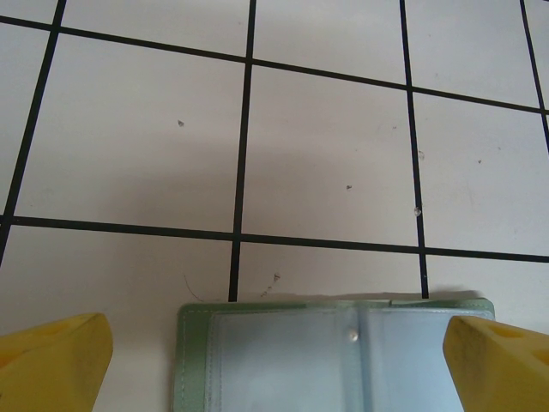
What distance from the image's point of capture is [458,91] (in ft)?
0.707

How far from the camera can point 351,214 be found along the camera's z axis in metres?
0.178

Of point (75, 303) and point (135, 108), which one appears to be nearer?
point (75, 303)

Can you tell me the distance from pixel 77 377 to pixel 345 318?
11.8 centimetres

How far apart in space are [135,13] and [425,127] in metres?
0.177

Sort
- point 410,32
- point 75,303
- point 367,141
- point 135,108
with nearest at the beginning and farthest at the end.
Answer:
point 75,303
point 135,108
point 367,141
point 410,32

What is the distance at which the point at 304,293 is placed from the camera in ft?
0.534

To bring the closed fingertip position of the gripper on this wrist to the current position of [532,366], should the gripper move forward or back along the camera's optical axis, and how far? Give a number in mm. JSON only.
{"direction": "back", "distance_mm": 29}

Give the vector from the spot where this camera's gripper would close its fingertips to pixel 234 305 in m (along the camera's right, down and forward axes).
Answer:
(-0.019, 0.010, 0.061)

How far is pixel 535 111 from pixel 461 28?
0.074 meters

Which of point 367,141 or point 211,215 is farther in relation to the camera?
point 367,141

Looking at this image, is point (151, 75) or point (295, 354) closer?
point (295, 354)

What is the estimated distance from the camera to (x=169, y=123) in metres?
0.171

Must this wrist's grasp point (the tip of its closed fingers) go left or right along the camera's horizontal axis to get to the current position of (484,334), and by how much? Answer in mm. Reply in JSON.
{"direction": "right", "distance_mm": 48}

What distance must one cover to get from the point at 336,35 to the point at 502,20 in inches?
5.22

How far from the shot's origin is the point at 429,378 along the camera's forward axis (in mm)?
164

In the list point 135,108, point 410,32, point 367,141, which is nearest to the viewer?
point 135,108

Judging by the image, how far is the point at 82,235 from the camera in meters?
0.150

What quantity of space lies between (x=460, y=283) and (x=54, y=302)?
19.7 centimetres

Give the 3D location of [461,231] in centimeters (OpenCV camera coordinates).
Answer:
(10.6, 1.3, 19.0)

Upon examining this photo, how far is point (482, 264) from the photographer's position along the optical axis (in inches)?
7.36

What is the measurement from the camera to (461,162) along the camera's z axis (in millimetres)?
201

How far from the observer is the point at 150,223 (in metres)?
0.157

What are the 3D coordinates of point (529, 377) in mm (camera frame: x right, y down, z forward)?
(49, 32, 65)

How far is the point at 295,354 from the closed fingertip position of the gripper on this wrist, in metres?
0.070

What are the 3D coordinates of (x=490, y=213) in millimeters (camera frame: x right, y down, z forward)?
(127, 3, 197)

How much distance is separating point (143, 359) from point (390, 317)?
0.379 ft
